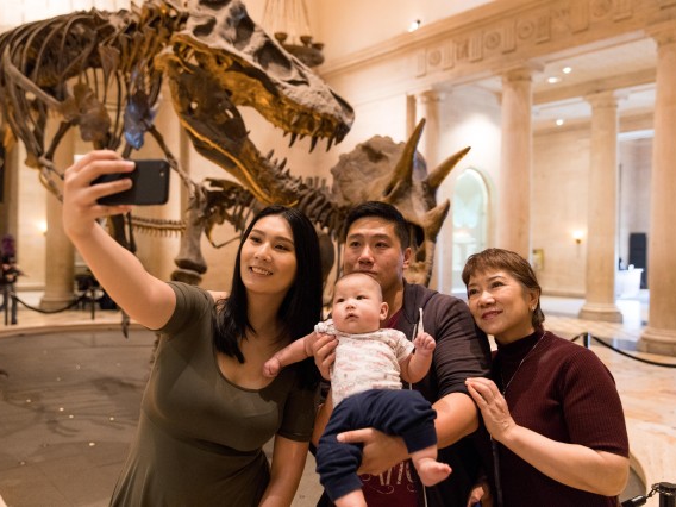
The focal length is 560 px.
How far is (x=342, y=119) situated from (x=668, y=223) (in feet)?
21.8

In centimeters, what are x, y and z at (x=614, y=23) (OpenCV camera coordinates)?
(435, -362, 882)

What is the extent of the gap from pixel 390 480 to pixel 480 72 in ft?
34.0

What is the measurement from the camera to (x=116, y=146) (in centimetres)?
447

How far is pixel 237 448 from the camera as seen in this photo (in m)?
1.48

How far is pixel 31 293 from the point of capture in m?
15.4

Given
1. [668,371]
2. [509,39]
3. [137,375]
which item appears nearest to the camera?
[137,375]

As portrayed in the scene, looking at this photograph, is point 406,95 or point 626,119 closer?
point 406,95

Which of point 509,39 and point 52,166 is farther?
point 509,39

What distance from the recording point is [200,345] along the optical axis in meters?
1.52

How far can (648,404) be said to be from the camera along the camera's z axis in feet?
17.9

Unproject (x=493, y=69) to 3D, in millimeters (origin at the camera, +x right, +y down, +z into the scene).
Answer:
(2892, -3427, 10421)

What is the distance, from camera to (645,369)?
7.17m

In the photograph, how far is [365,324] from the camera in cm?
139

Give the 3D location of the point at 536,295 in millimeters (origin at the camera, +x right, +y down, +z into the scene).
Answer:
(545, 116, 1539)

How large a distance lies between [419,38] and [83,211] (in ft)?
37.8

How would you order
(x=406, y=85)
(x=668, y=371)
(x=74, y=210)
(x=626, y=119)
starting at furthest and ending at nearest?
(x=626, y=119), (x=406, y=85), (x=668, y=371), (x=74, y=210)

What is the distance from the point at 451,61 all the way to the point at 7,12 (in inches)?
334

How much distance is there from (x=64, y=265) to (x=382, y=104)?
25.0 ft

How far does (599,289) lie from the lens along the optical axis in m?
12.2

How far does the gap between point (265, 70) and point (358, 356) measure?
3011mm

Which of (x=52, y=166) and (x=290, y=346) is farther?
(x=52, y=166)

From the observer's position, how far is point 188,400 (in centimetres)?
144
